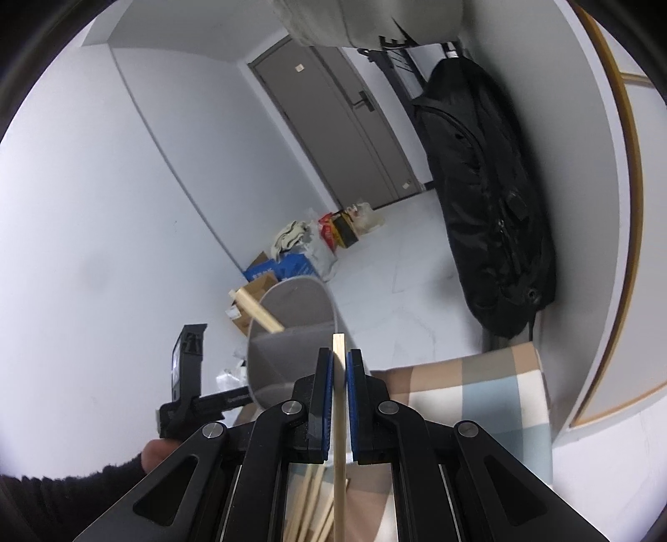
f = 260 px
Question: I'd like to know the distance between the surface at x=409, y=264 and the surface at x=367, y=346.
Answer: 21.7 in

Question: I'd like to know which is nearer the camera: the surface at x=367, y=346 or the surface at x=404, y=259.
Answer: the surface at x=367, y=346

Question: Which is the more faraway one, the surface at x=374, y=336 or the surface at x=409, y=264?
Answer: the surface at x=409, y=264

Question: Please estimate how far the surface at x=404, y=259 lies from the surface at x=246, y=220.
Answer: 39.2 in

